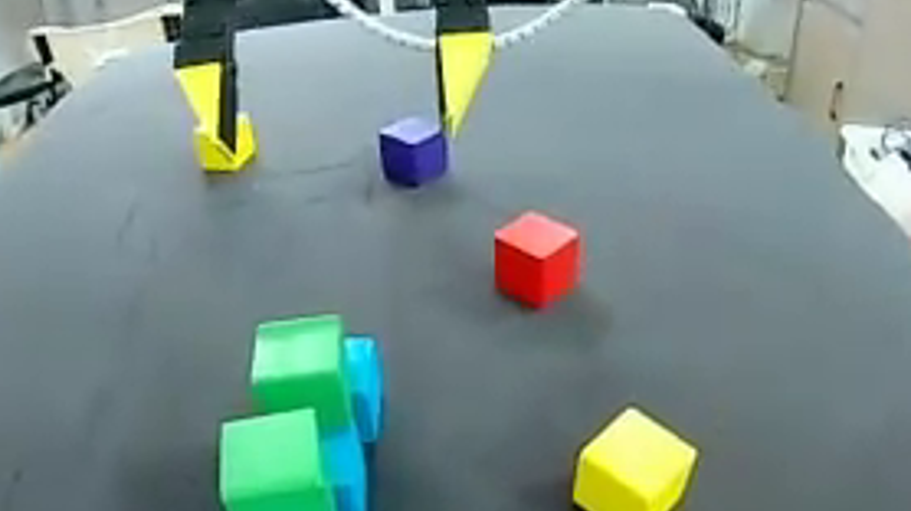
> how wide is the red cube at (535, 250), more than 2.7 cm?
Yep.
